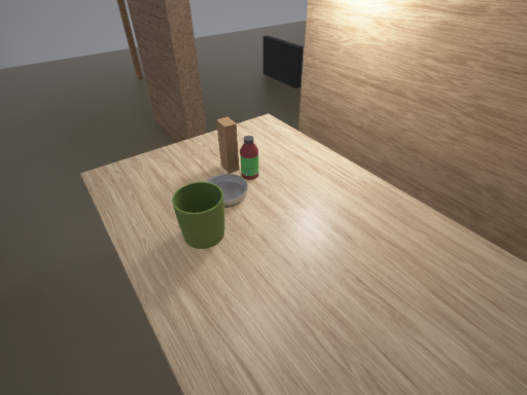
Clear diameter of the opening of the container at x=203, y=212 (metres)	0.109 meters
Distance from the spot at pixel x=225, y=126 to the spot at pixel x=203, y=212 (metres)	0.325 meters
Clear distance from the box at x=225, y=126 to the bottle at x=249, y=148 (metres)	0.016 meters
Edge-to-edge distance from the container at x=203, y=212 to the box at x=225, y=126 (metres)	0.208 meters
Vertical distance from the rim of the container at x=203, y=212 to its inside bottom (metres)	0.113 meters
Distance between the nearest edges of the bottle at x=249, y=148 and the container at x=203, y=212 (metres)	0.194 meters
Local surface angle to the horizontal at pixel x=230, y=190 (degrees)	0°
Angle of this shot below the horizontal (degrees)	40°
